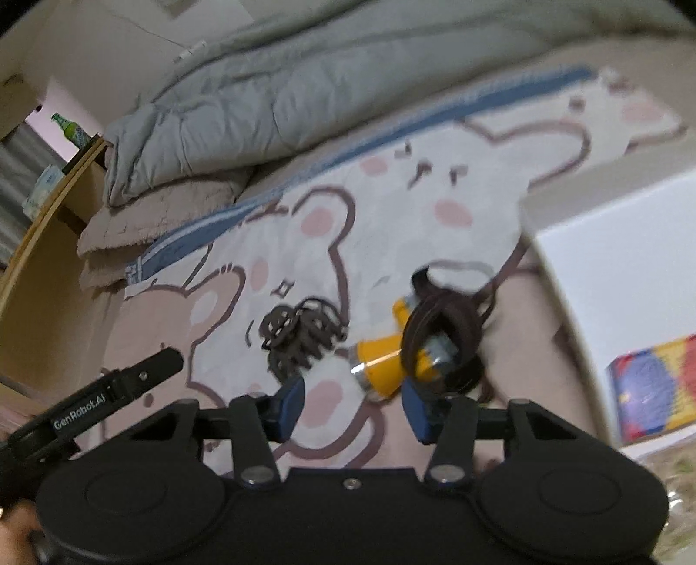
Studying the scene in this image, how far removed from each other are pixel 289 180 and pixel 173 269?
261mm

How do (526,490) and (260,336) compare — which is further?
(260,336)

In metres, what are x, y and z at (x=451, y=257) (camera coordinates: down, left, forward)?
(-0.041, -0.090, 0.291)

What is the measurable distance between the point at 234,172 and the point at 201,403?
1.498 ft

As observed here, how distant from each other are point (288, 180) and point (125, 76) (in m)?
0.926

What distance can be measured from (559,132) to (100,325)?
0.940m

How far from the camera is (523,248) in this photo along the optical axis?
0.258 metres

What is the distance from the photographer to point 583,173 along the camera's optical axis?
207 millimetres

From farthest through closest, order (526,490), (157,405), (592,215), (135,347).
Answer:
(135,347) > (157,405) > (592,215) > (526,490)

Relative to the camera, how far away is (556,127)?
0.963 ft

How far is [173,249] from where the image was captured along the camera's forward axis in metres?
0.527

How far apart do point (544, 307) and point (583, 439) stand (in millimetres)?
192

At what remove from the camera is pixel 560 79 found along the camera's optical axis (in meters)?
0.325

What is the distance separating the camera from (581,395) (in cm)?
17.8

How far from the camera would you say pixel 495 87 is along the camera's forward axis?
38.7 centimetres

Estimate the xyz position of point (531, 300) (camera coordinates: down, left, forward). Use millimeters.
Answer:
(-1, -141, 232)

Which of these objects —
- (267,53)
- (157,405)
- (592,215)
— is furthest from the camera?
(267,53)

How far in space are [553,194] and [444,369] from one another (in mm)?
174

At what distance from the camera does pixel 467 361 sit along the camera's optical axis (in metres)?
0.192

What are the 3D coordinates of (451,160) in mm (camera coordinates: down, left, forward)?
(-162, -111, 336)

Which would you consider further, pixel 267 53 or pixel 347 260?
pixel 267 53

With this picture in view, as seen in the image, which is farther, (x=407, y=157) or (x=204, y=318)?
(x=204, y=318)

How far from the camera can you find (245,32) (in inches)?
21.90
